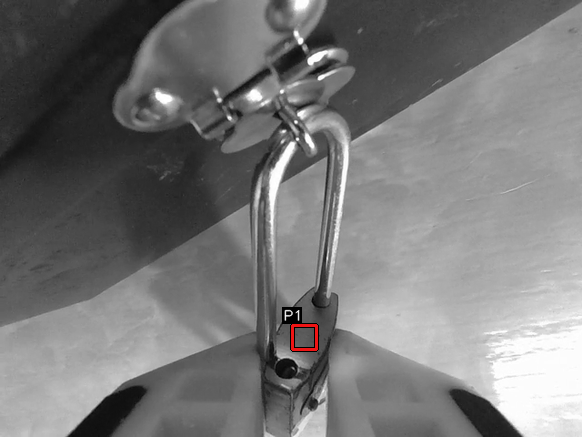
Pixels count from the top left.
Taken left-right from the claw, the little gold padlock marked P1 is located 0.2 cm to the right.
